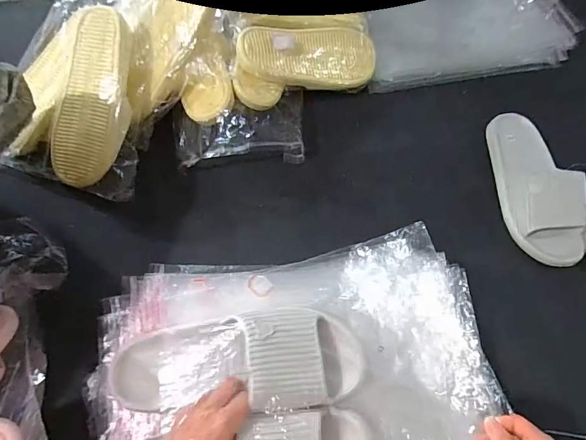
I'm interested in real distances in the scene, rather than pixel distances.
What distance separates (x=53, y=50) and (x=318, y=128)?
1.345 ft

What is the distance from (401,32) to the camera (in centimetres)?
81.3

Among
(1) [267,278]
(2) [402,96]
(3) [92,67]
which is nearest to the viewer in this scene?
(1) [267,278]

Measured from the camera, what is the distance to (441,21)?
80.6 centimetres

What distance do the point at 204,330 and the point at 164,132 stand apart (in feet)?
1.050

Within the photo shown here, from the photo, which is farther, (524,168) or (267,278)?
(524,168)

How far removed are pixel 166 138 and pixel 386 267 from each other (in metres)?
0.377

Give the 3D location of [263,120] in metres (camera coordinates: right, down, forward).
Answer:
(-0.044, -0.152, 0.601)

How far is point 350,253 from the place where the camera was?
520mm

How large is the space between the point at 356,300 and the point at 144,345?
25.5 centimetres

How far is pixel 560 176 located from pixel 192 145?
0.556 m

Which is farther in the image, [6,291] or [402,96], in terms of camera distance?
[402,96]

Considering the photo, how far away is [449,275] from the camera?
483mm

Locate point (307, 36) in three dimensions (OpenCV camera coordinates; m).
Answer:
(0.024, -0.297, 0.636)

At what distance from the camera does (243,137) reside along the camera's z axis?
23.04 inches

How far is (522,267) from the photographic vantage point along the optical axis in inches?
22.63

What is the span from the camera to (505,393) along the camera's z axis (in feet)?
1.561

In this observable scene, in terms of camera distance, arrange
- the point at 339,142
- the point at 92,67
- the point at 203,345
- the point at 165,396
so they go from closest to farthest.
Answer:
the point at 165,396, the point at 203,345, the point at 92,67, the point at 339,142

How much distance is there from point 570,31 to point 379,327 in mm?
711

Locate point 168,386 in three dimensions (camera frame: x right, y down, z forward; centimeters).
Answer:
(-12.0, 16.0, 38.7)

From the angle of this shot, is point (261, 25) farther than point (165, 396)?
Yes

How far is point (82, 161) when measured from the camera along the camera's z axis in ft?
1.888

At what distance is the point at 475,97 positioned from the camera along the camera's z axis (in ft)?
2.320
